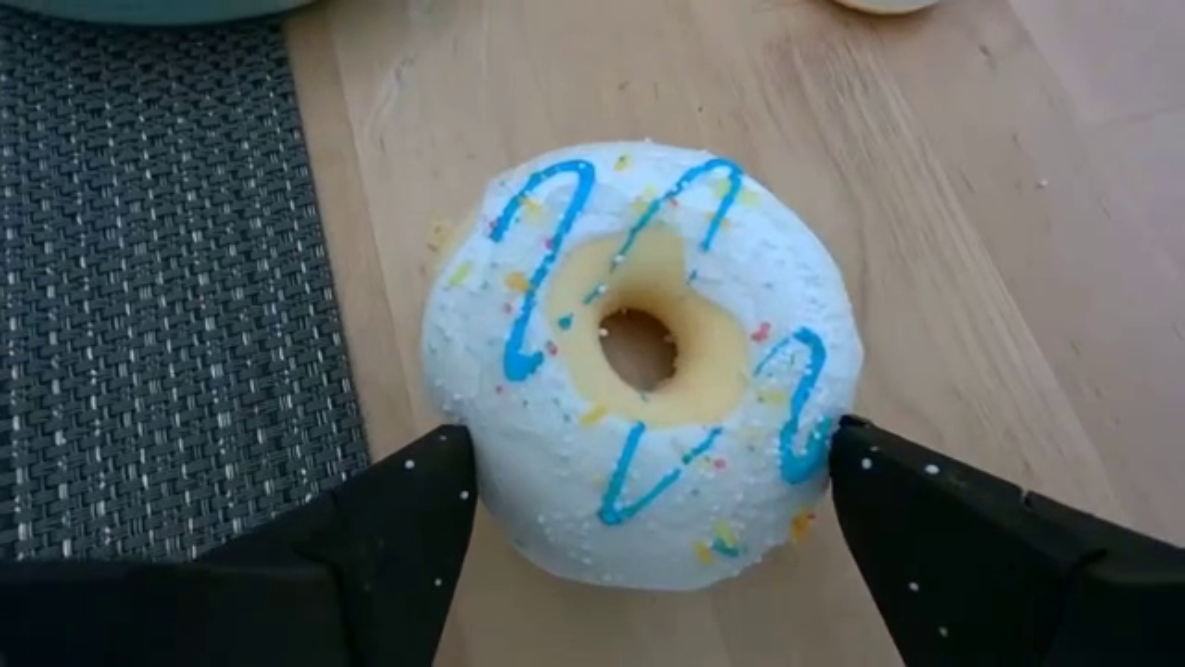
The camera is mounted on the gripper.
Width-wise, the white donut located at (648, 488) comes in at 6.7 centimetres.
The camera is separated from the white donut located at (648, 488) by 8.9 centimetres.
